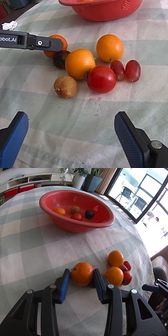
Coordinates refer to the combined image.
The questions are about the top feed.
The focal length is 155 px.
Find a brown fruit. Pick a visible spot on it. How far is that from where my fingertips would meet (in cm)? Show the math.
Where the fingertips would meet: at (71, 116), depth: about 12.9 cm
Brown fruit: at (66, 87), depth: about 17.7 cm
Ahead = object depth - fingertip depth = 17.7 - 12.9 = 4.8 cm
Right of the fingertips: about -0.6 cm
Down from the fingertips: about -2.2 cm
Straight-line distance = sqrt(ahead^2 + right^2 + down^2) = sqrt(4.8^2 + (-0.6)^2 + (-2.2)^2) = 5.3 cm
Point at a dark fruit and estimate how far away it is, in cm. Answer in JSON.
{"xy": [60, 59], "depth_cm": 21.8}
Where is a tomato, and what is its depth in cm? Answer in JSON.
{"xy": [101, 79], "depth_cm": 16.2}
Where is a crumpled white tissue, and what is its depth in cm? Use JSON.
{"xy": [10, 25], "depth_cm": 42.6}
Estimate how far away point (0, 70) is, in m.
0.299
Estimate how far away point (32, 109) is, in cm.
19.7
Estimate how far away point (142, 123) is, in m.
0.131
